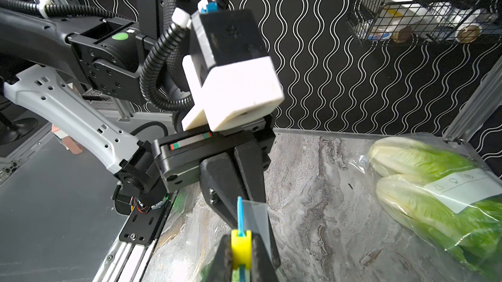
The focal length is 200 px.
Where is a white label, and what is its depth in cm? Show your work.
Position in the image: (463, 188)
Endpoints: (457, 172), (471, 204)
Apparent size = sqrt((471 - 457)**2 + (204 - 172)**2) = 35 px
Actual size ~ 5.4 cm
Distance from the camera = focal length * actual size / apparent size = 200 * 5.4 / 35 = 30.9 cm
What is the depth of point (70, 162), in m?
0.587
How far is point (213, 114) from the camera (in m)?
0.097
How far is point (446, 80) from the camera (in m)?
0.516
